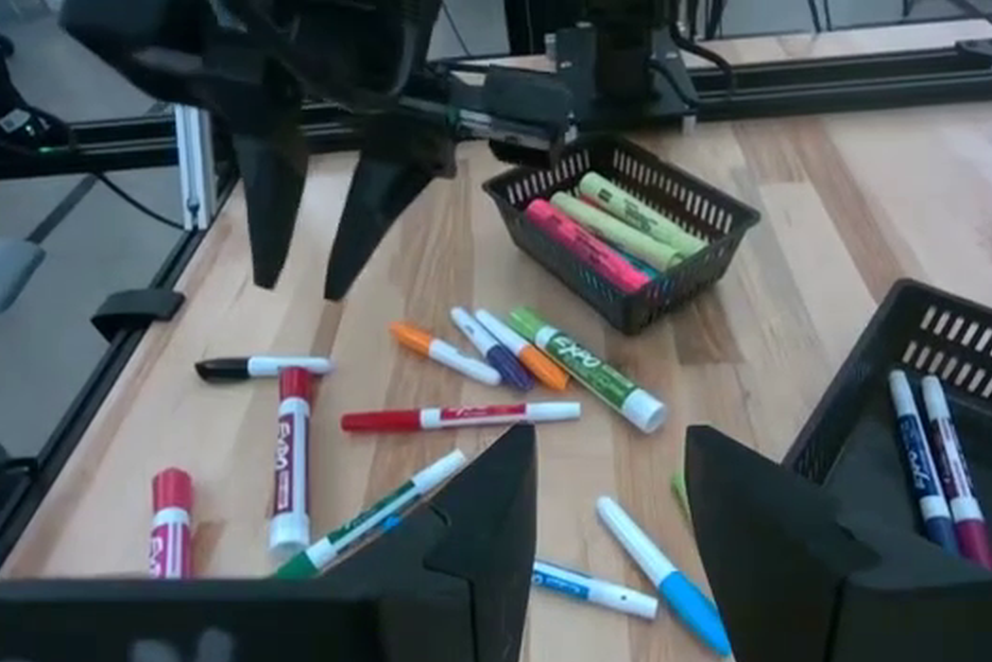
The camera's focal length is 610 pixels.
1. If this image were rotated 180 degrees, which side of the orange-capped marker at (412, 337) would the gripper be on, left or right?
Left
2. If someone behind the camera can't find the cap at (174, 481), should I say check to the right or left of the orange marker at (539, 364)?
Left
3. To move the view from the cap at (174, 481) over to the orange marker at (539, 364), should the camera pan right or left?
Right
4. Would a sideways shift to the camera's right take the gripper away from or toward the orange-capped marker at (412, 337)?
Away from
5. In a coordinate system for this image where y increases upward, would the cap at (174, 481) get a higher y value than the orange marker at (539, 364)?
No
